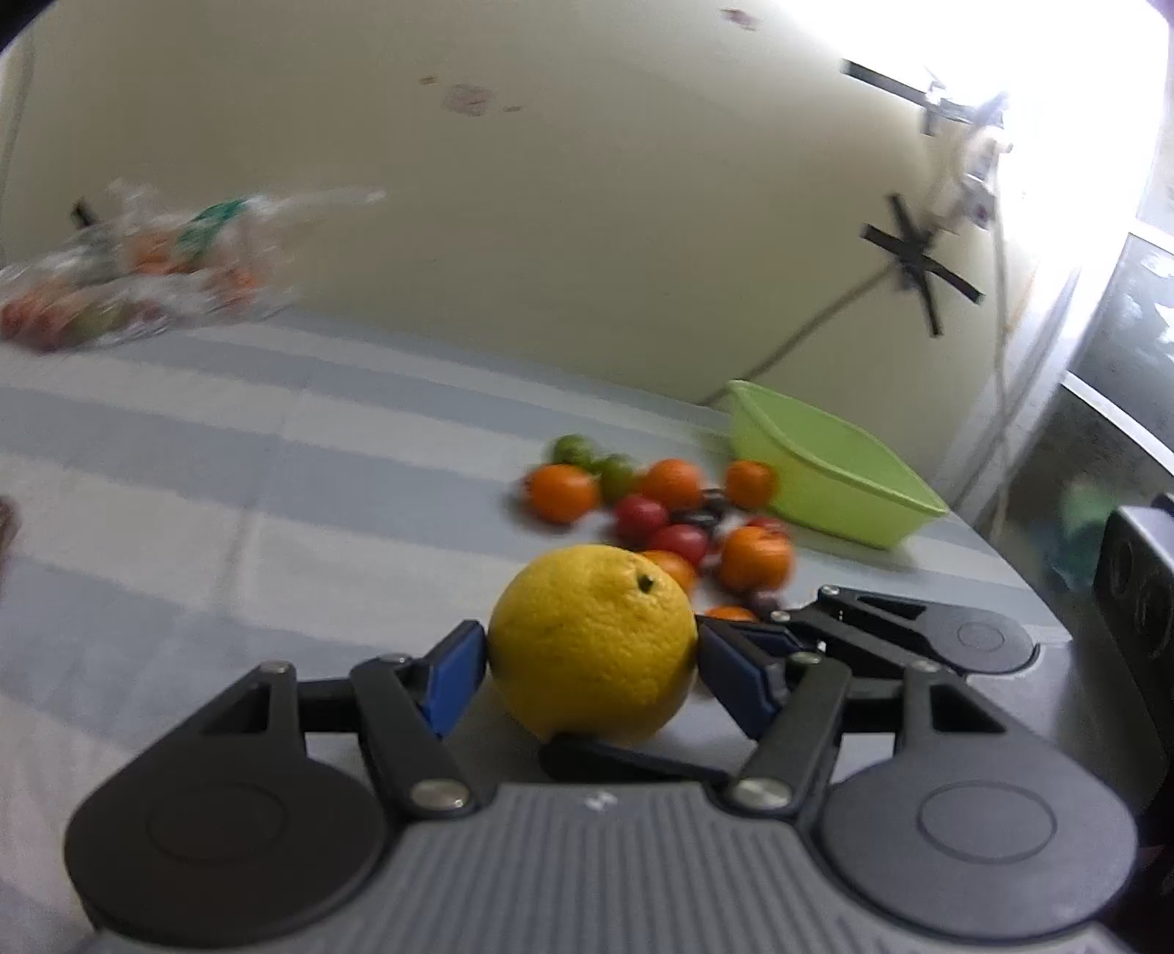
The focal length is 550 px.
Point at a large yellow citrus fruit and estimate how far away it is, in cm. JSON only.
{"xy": [595, 646], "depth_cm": 12.7}
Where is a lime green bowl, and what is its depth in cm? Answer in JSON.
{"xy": [830, 470], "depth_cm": 34.0}
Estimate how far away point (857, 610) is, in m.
0.194
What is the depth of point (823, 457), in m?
0.516
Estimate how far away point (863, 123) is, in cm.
41.4
